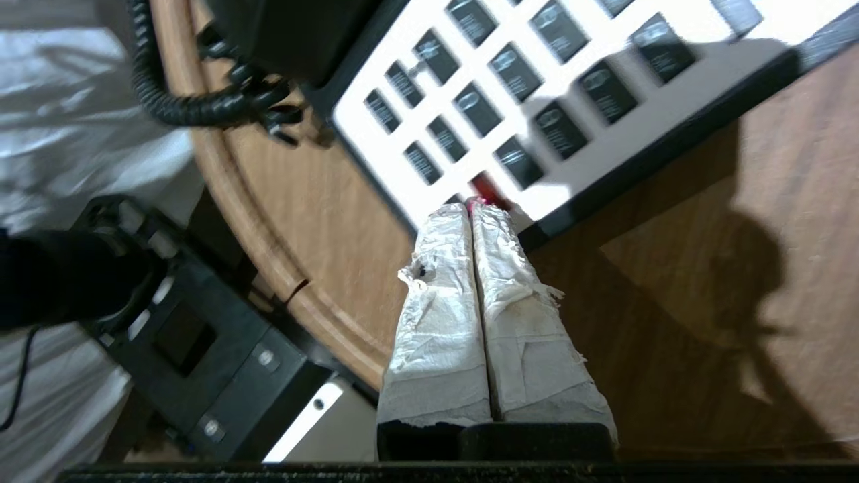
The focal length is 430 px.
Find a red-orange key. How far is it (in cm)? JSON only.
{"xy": [484, 190], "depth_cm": 13.7}
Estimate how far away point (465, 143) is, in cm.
13.4
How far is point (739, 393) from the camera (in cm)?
15.6
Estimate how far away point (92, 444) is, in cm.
89.4
